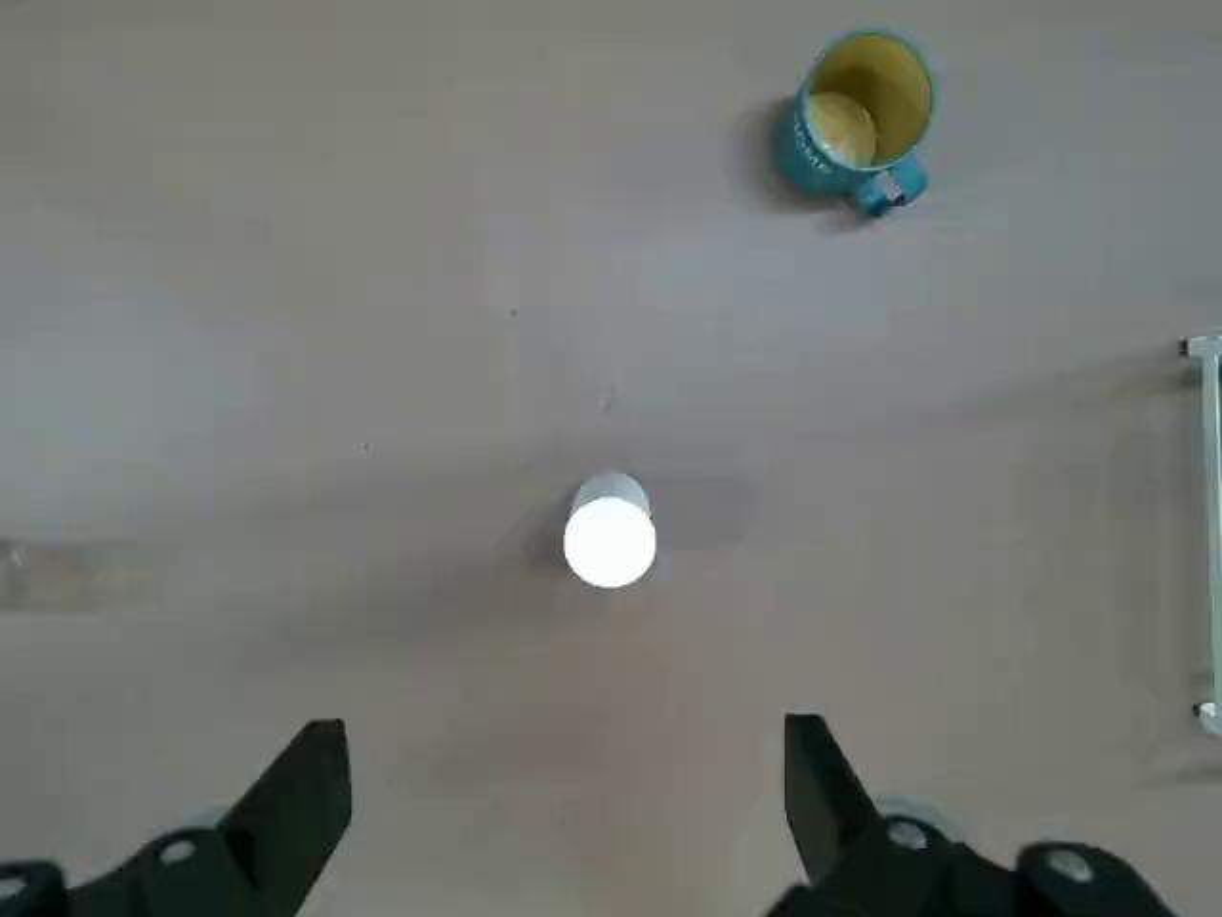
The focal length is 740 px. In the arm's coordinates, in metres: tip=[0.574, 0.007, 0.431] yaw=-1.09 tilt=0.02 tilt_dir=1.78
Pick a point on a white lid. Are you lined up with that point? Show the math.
White lid: at (608, 533)
Spot straight below the gripper: (611, 490)
Offset right in the image: about -0.002 m
Offset up in the image: about -0.023 m
Image right, in the arm's axes = (cos(yaw), sin(yaw)) = (cos(-1.09), sin(-1.09)) = (0.462, -0.887)
Image up, in the arm's axes = (-sin(yaw), cos(yaw)) = (0.887, 0.462)
Move = offset right * image right + offset up * image up = -0.002 * (0.462, -0.887) + (-0.023) * (0.887, 0.462) = (-0.021, -0.009) m
New position = tip + move = (0.574, 0.007) + (-0.021, -0.009) = (0.553, -0.002) m
Length of the move = sqrt((-0.021)^2 + (-0.009)^2) = 0.023 m
Lined up (within 0.02 m)? 0.023 >= 0.02, so no
